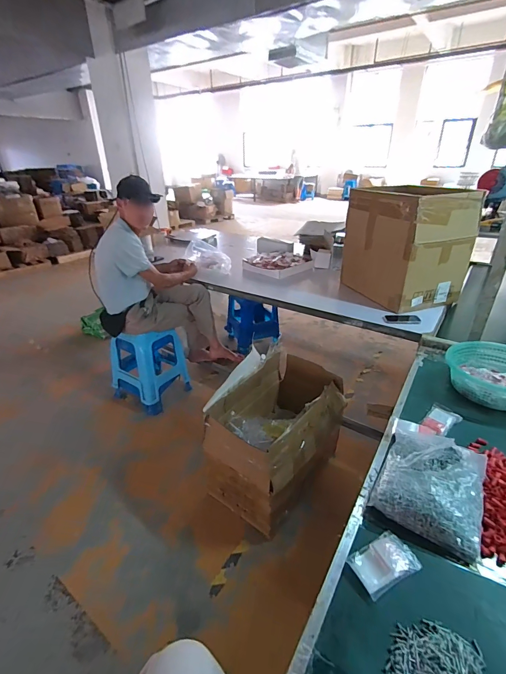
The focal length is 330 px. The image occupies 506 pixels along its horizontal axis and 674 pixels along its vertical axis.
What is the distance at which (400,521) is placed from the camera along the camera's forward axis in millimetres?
658

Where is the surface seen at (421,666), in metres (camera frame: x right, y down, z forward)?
(0.243, 0.476, 0.473)

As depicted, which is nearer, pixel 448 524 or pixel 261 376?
pixel 448 524

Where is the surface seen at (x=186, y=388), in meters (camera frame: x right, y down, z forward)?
(-0.457, 0.355, 2.272)

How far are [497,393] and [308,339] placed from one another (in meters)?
1.854

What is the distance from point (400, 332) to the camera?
55.50 inches

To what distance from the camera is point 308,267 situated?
7.000 ft

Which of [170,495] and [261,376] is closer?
[170,495]

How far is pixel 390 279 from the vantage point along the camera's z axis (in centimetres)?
155.6

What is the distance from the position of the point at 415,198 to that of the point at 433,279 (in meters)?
0.389

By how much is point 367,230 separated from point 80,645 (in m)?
2.013

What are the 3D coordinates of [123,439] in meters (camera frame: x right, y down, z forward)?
(-0.791, 0.631, 2.011)

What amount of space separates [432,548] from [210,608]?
36.54 inches

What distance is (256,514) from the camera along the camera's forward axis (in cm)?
137.2

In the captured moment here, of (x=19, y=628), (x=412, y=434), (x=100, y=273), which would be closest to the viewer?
(x=412, y=434)

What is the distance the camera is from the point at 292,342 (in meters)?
2.730

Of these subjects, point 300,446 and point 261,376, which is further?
point 261,376

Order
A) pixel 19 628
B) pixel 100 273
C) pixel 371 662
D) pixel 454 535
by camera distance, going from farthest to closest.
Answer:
1. pixel 100 273
2. pixel 19 628
3. pixel 454 535
4. pixel 371 662

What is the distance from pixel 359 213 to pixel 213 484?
1.480 meters

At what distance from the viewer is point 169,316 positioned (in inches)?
74.70

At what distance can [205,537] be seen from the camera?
1.375m

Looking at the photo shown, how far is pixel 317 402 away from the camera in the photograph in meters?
1.425

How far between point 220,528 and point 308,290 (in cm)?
149.6
